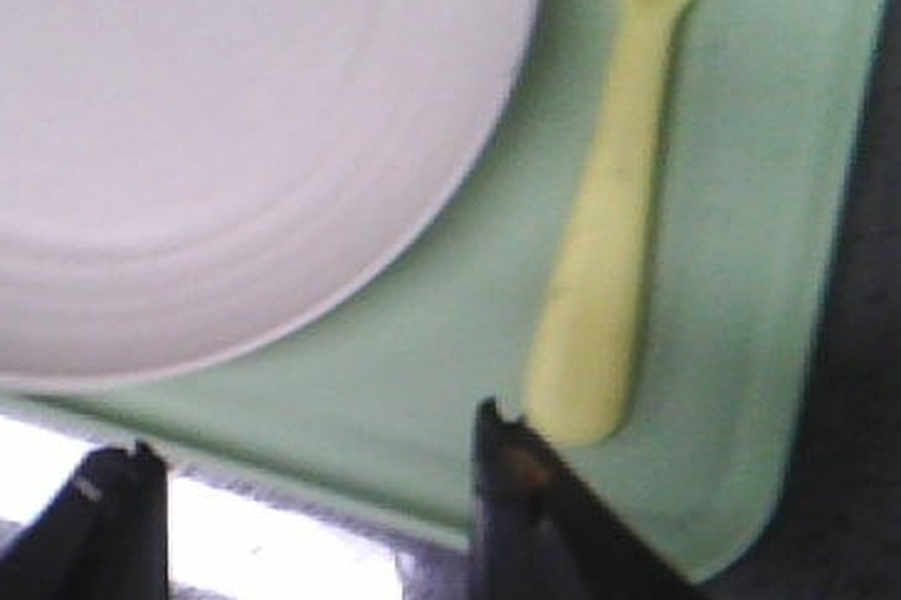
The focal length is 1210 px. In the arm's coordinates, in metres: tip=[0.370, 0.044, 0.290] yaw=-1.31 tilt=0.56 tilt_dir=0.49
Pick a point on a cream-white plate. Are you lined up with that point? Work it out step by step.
Cream-white plate: at (193, 50)
Spot straight below the gripper: (420, 465)
Error right in the picture ≈ -0.052 m
Error up in the picture ≈ 0.104 m
Picture right, in the arm's axes = (cos(yaw), sin(yaw)) = (cos(-1.31), sin(-1.31)) = (0.258, -0.966)
Picture up, in the arm's axes = (-sin(yaw), cos(yaw)) = (0.966, 0.258)
Move = error right * picture right + error up * picture up = -0.052 * (0.258, -0.966) + 0.104 * (0.966, 0.258) = (0.087, 0.077) m
New position = tip + move = (0.370, 0.044) + (0.087, 0.077) = (0.457, 0.121) m
Length of the move = sqrt(0.087^2 + 0.077^2) = 0.116 m
Lined up (within 0.02 m)? 0.116 >= 0.02, so no
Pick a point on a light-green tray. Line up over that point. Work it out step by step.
Light-green tray: at (349, 411)
Spot straight below the gripper: (420, 465)
Error right in the picture ≈ -0.016 m
Error up in the picture ≈ 0.014 m
Picture right, in the arm's axes = (cos(yaw), sin(yaw)) = (cos(-1.31), sin(-1.31)) = (0.258, -0.966)
Picture up, in the arm's axes = (-sin(yaw), cos(yaw)) = (0.966, 0.258)
Move = error right * picture right + error up * picture up = -0.016 * (0.258, -0.966) + 0.014 * (0.966, 0.258) = (0.009, 0.019) m
New position = tip + move = (0.370, 0.044) + (0.009, 0.019) = (0.379, 0.063) m
Length of the move = sqrt(0.009^2 + 0.019^2) = 0.021 m
Lined up already (within 0.02 m)? 0.021 >= 0.02, so no
